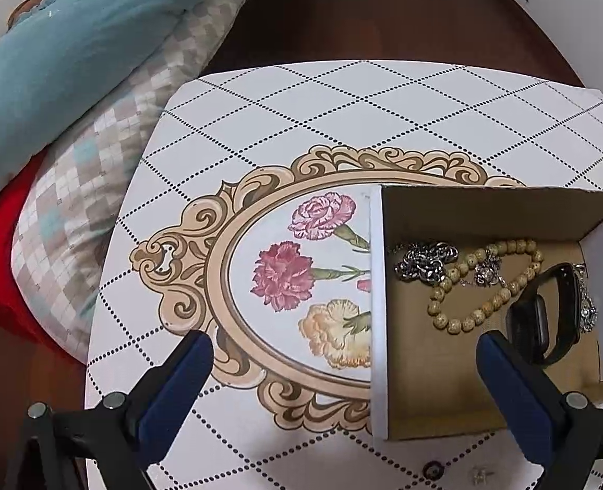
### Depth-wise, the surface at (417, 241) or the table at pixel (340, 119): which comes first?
surface at (417, 241)

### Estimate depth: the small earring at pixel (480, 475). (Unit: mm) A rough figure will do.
139

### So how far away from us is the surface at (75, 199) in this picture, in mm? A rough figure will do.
275

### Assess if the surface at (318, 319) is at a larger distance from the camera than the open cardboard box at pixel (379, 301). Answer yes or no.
Yes

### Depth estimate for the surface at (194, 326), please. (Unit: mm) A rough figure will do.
213

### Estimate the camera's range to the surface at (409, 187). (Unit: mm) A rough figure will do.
149

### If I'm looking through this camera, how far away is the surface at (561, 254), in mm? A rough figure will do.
181

